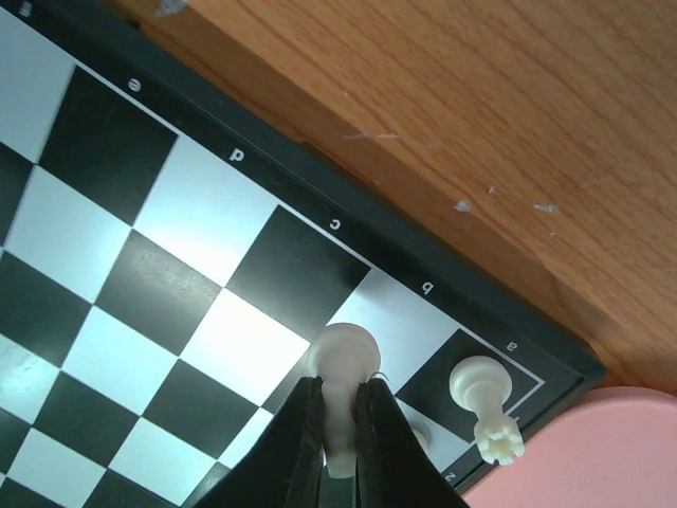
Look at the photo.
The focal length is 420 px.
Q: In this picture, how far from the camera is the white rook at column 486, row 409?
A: 11.0 cm.
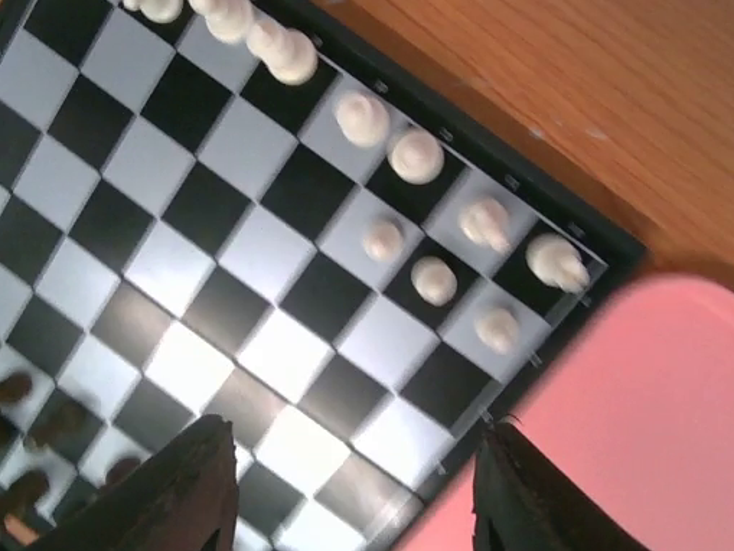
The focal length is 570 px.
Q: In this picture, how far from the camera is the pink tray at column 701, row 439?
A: 24.8 cm.
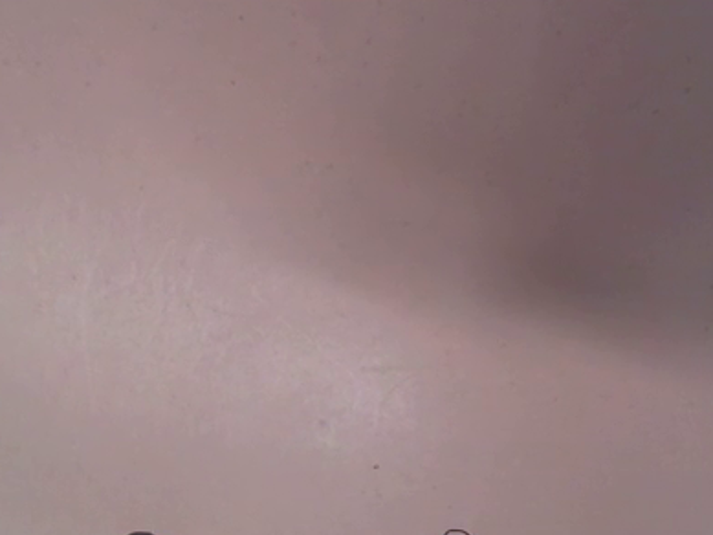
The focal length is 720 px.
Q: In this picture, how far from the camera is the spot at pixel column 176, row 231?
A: 13.3 cm.
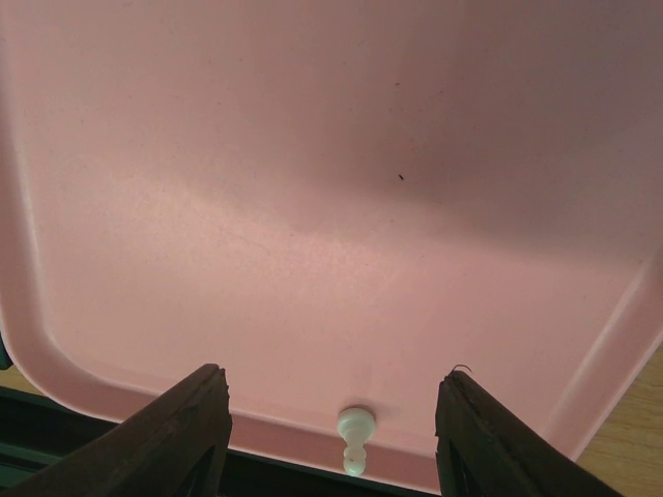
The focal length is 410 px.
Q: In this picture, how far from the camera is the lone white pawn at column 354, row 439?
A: 15.9 cm.
